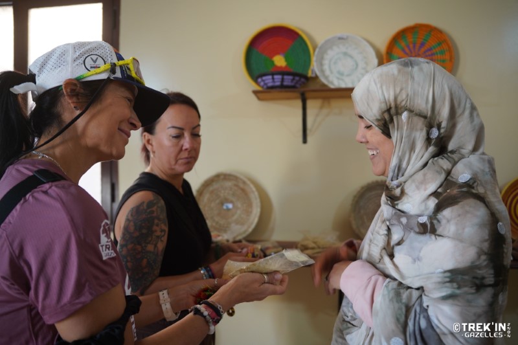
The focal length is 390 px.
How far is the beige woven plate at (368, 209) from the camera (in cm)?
243.4
